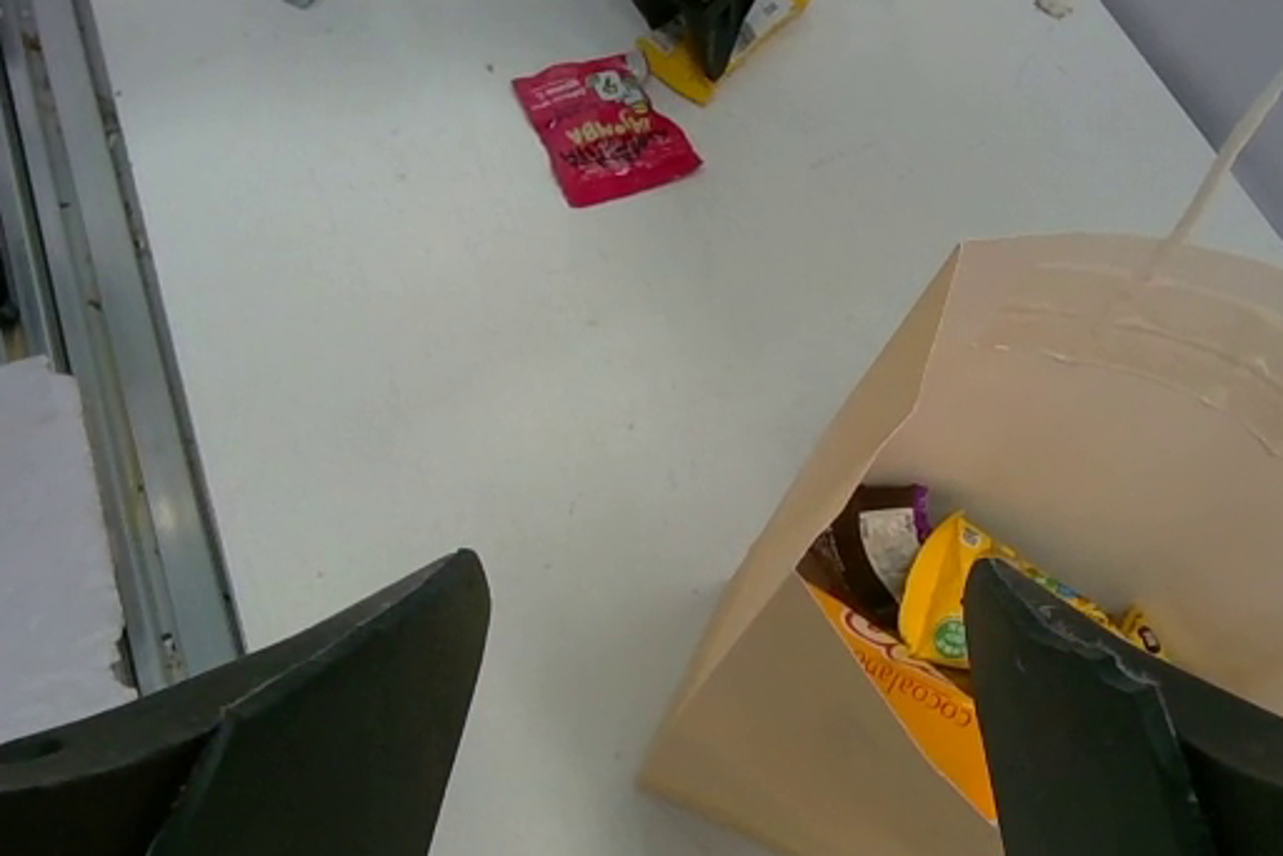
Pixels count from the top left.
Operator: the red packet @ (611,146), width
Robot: About 7.0 cm
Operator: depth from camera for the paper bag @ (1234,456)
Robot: About 33.8 cm
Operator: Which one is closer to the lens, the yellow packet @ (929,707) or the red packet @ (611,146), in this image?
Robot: The yellow packet
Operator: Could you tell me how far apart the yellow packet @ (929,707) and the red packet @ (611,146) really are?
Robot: About 42.1 cm
